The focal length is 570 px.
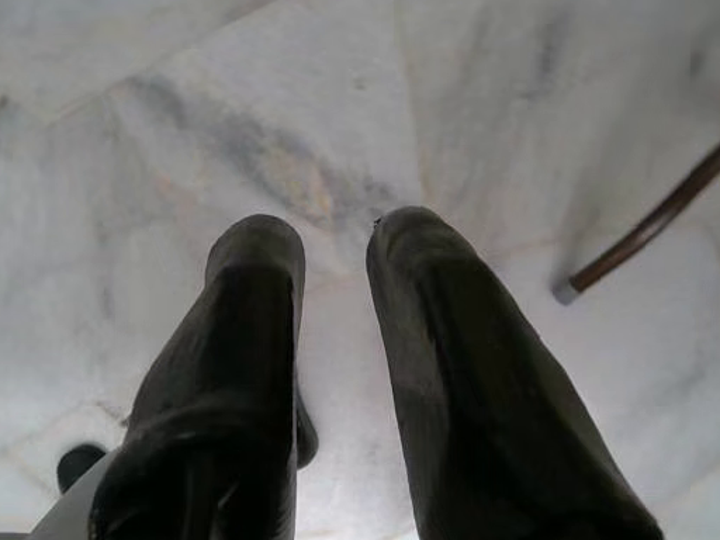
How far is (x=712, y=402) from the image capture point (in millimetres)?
673

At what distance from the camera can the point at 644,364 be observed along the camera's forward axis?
0.666m

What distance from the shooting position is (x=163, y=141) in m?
0.641

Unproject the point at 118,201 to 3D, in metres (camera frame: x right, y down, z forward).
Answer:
(-0.275, -0.078, 0.640)

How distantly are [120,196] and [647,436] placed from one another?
2.181 ft

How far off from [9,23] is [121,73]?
140 mm

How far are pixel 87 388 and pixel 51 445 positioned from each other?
3.15 inches

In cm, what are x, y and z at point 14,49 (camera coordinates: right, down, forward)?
(-39.2, -25.0, 63.5)

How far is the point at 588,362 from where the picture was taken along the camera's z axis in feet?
2.175

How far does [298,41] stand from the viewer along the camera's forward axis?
2.121 feet

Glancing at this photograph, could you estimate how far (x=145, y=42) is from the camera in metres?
0.640

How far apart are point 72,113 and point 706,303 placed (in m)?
0.752

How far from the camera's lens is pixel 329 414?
25.58 inches

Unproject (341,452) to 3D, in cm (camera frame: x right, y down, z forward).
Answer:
(-2.2, 20.9, 65.1)

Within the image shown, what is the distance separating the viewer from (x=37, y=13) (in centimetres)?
63.6

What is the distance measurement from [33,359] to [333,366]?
34.9cm

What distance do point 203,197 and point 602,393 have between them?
0.508 meters

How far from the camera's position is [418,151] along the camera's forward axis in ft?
2.137
